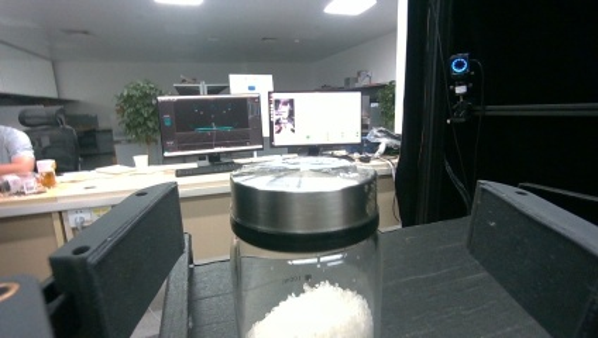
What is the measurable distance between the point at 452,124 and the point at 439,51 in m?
0.287

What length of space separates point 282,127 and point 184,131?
0.617m

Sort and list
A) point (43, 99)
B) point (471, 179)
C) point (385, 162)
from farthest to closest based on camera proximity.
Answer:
point (43, 99) → point (385, 162) → point (471, 179)

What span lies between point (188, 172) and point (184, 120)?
394 millimetres

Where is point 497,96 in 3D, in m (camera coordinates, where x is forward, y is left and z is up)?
(1.111, -0.725, 0.270)

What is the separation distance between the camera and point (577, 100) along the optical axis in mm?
909

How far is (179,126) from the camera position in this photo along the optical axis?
1804 mm

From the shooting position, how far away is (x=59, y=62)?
12.280 ft

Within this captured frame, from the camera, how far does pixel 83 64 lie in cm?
386.4

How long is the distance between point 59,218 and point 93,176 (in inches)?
14.98

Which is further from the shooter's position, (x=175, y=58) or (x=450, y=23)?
(x=175, y=58)

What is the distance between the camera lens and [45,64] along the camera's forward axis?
354.9 cm

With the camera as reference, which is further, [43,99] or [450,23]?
[43,99]

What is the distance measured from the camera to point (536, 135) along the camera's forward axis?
3.346ft

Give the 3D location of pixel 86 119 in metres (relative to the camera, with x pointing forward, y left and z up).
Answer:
(3.924, 2.732, 0.662)

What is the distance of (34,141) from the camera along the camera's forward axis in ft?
5.853

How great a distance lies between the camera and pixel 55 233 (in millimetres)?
1249
